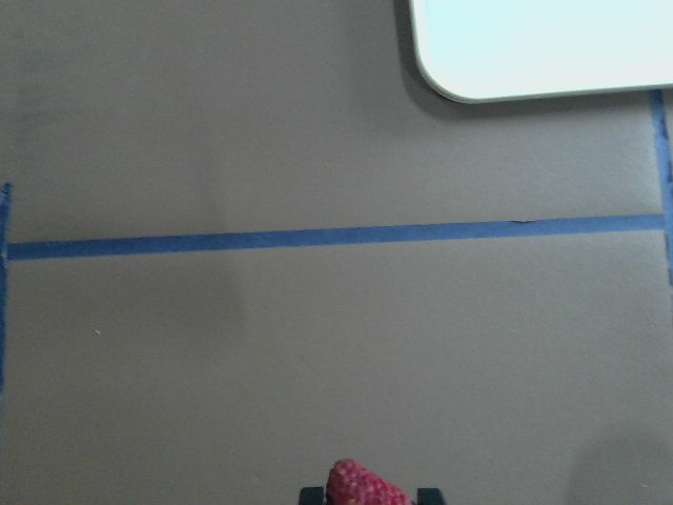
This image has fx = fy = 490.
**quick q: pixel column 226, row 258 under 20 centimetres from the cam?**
nope

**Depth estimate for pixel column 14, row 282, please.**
about 27.1 centimetres

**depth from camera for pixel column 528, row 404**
about 29.0 centimetres

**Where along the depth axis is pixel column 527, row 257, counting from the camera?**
about 29.8 centimetres

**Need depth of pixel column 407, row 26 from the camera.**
about 30.6 centimetres

